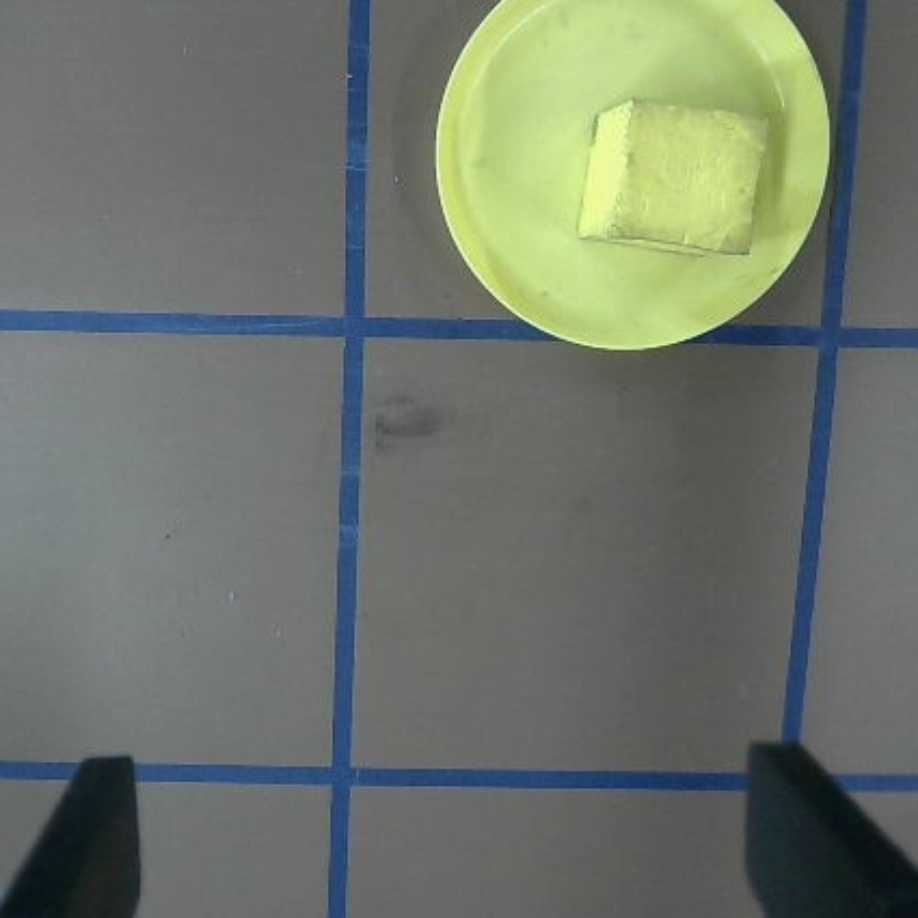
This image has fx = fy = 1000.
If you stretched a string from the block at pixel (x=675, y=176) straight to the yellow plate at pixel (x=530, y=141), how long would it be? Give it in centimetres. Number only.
8.2

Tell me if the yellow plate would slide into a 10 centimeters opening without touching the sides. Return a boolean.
false

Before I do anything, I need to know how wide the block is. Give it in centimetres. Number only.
7.8

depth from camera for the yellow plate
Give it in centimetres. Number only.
48.1

